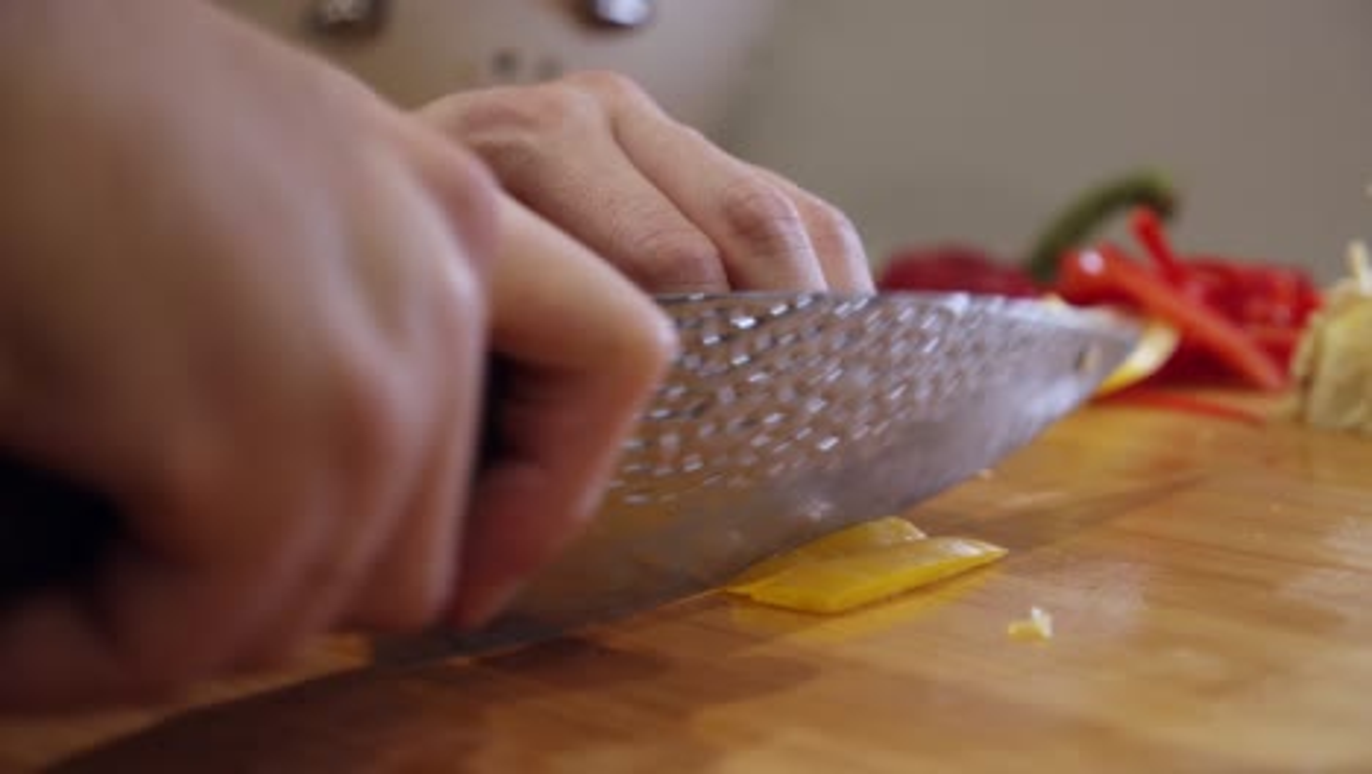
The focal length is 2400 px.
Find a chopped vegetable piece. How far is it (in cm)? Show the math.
Position in the image: (872, 573)
Opposite edges: (740, 593), (1004, 549)
Size in the image = sqrt((1004 - 740)^2 + (593 - 549)^2) = 268 px
Physical size ≈ 5.6 cm
Depth = focal length * physical size / size in the image = 2400 * 5.6 / 268 = 50.1 cm
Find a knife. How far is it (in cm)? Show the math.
Position in the image: (798, 441)
Opposite edges: (376, 646), (1115, 318)
Size in the image = sqrt((1115 - 376)^2 + (646 - 318)^2) = 809 px
Physical size ≈ 16.8 cm
Depth = focal length * physical size / size in the image = 2400 * 16.8 / 809 = 49.8 cm
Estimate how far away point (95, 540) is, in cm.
34.6
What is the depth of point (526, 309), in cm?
37.1
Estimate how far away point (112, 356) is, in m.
0.322
